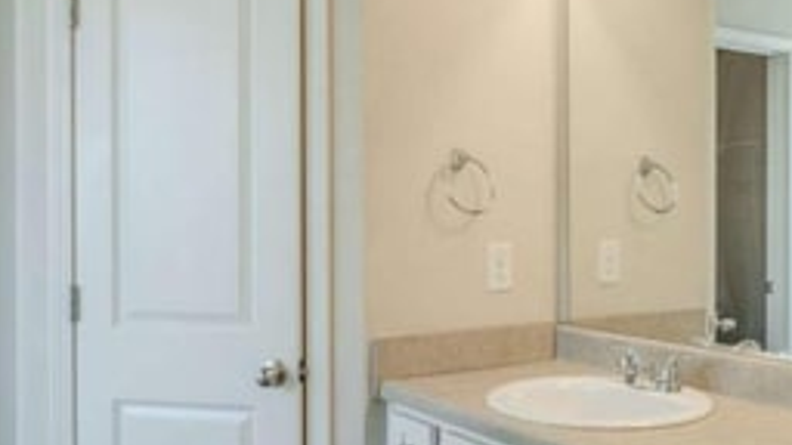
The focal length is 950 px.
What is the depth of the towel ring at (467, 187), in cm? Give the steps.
Edges: (436, 170), (491, 207)
Physical size ≈ 17.2 cm
Size in the image = √((491 - 436)² + (207 - 170)²) = 66 px
Depth = focal length × physical size / size in the image = 950 × 17.2 / 66 = 247.6 cm
